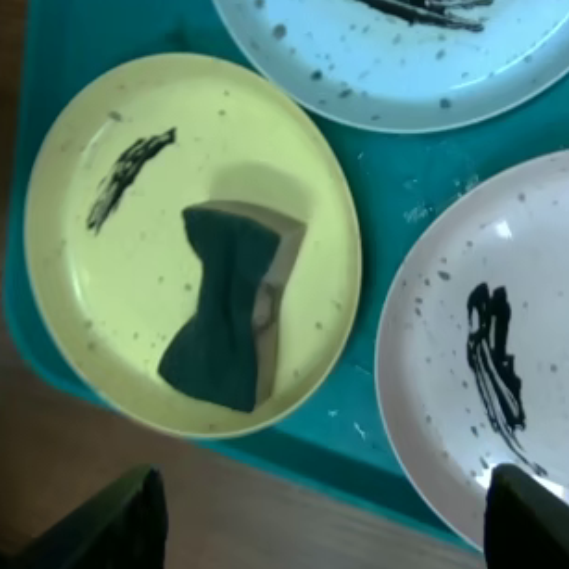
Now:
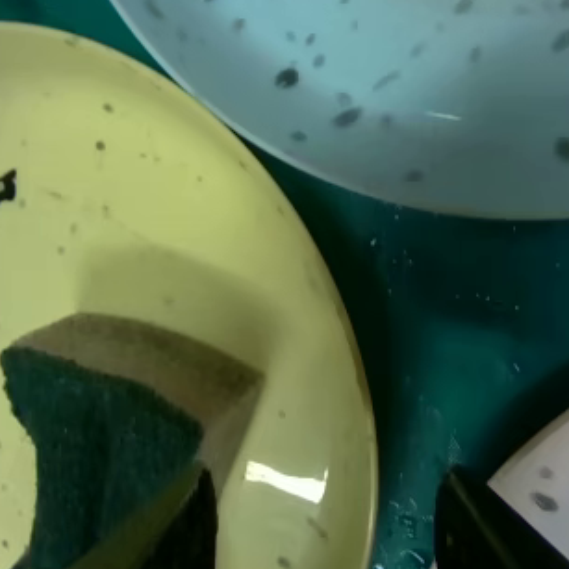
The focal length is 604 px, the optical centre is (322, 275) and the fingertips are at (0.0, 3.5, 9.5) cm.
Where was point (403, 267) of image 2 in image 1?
[373, 165]
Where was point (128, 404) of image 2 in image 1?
[246, 226]
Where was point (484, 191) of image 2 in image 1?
[406, 123]
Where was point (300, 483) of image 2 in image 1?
[325, 280]
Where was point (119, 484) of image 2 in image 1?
[240, 264]
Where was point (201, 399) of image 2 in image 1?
[277, 227]
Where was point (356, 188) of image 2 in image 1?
[350, 123]
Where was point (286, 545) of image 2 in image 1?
[319, 315]
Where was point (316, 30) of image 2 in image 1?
[329, 52]
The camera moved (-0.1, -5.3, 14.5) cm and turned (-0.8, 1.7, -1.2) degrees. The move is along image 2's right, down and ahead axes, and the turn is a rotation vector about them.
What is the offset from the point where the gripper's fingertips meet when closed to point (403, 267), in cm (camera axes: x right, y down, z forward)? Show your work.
Same point in image 1: (373, 165)
Lens distortion: small
Corrected for the turn = (373, 165) rotated by (0.8, -1.7, 1.2) degrees = (357, 157)
Parallax in y = 157 - 267 = -110 px
Pixels from centre = 157 - 275 = -118 px
Depth = (focal length * move down - pixels from centre * move ahead) / parallax = (604 * (-5.3) - (-118) * 14.5) / (-110) = (-3201.2 - (-1711)) / (-110) = -1490.2 / (-110) = 13.5 cm
Right of the camera = (x - centre x) * depth / focal length = (403 - 322) * 13.5 / 604 = 1.8 cm
Down from the camera = (y - centre y) * depth / focal length = (267 - 275) * 13.5 / 604 = -0.2 cm
From the fingertips = (right, down, depth) - fingertips = (1.8, -0.2, 13.5) - (0.0, 3.5, 9.5) = (1.8, -3.7, 4.0) cm
If I closed now, would that point be between the fingertips? no
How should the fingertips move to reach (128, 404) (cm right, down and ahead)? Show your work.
Same point in image 1: (246, 226)
Lens distortion: small
Corrected for the turn = (246, 226) rotated by (0.8, -1.7, 1.2) degrees = (229, 215)
Parallax in y = 215 - 404 = -189 px
Pixels from centre = 215 - 275 = -60 px
Depth = (focal length * move down - pixels from centre * move ahead) / parallax = (604 * (-5.3) - (-60) * 14.5) / (-189) = (-3201.2 - (-870)) / (-189) = -2331.2 / (-189) = 12.3 cm
Right of the camera = (x - centre x) * depth / focal length = (128 - 322) * 12.3 / 604 = -4.0 cm
Down from the camera = (y - centre y) * depth / focal length = (404 - 275) * 12.3 / 604 = 2.6 cm
From the fingertips = (right, down, depth) - fingertips = (-4.0, 2.6, 12.3) - (0.0, 3.5, 9.5) = (-4.0, -0.9, 2.8) cm
If I closed now, would that point be between the fingertips? no
